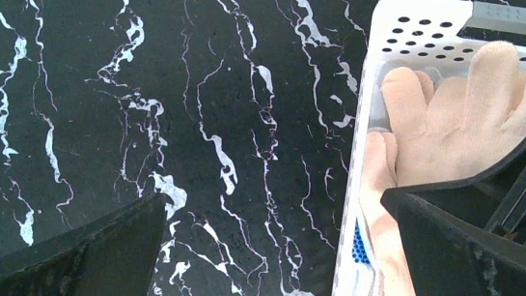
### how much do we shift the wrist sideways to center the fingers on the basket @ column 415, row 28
95 millimetres right

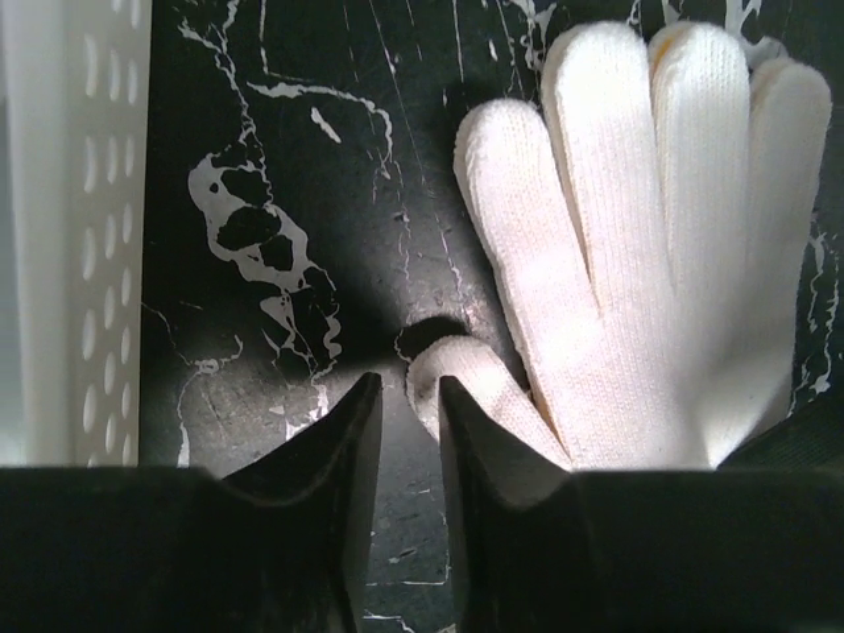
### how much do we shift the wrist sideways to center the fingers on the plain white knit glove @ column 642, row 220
72 millimetres right

